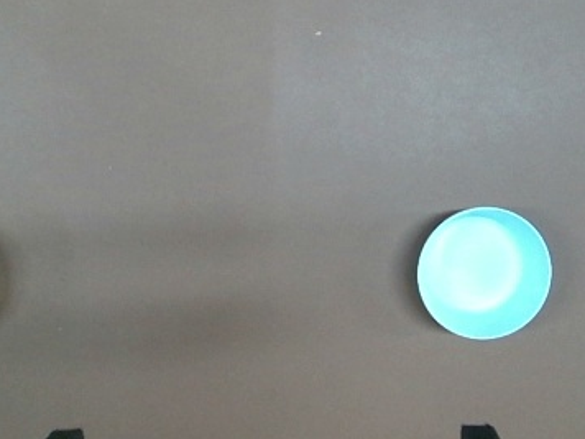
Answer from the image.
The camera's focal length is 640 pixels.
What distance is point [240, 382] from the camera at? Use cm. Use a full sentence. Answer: The camera is separated from point [240, 382] by 62.2 cm.
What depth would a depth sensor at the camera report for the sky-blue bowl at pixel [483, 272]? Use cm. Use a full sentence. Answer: The picture puts the sky-blue bowl at pixel [483, 272] at a depth of 59.4 cm.
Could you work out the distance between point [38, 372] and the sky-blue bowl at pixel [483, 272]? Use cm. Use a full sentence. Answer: Going straight from point [38, 372] to the sky-blue bowl at pixel [483, 272] covers 44.1 cm.
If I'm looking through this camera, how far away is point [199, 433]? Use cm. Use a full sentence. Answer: Relative to the camera, point [199, 433] sits at a depth of 62.9 cm.
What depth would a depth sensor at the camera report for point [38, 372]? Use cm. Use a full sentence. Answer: The camera sees point [38, 372] at a depth of 63.1 cm.
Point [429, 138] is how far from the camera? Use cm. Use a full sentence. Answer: Seen from the camera, point [429, 138] lies at a depth of 59.0 cm.
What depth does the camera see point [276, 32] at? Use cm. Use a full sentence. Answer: The depth of point [276, 32] is 58.7 cm.
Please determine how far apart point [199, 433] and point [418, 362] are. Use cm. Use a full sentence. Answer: A straight line from point [199, 433] to point [418, 362] would be 22.4 cm long.
